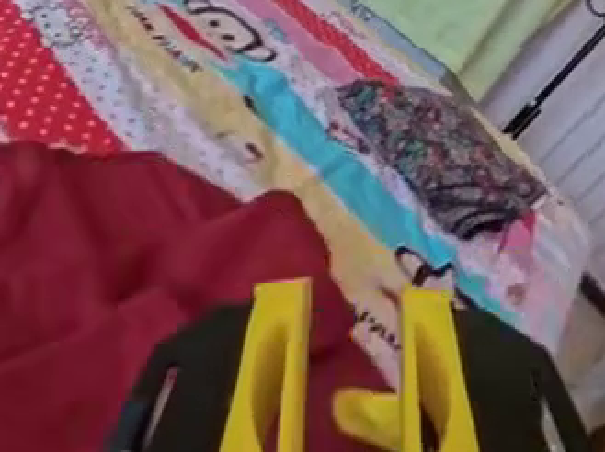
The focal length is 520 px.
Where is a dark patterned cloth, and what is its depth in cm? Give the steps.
Pixel: (447, 157)
Endpoints: (375, 82), (509, 223)
Size in the image = sqrt((509 - 375)^2 + (223 - 82)^2) = 195 px
Physical size: about 36.8 cm
Distance = focal length * physical size / size in the image = 520 * 36.8 / 195 = 98.1 cm
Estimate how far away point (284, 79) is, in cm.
87.7
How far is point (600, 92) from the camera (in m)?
2.551
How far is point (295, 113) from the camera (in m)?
0.832
